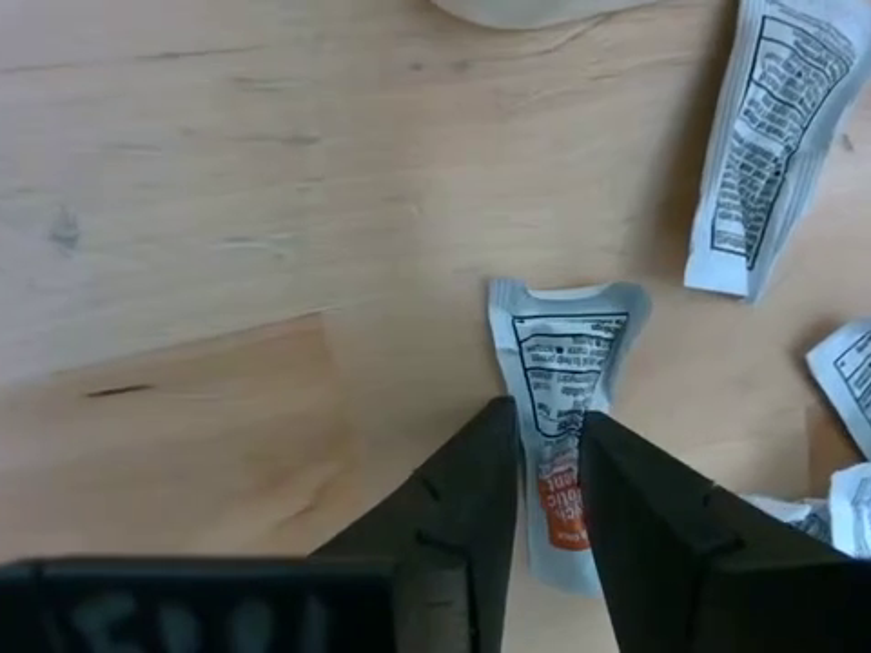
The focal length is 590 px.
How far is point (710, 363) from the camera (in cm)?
11.8
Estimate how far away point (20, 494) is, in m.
0.09
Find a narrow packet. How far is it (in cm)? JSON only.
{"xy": [563, 354], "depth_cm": 10.7}
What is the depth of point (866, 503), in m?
0.13
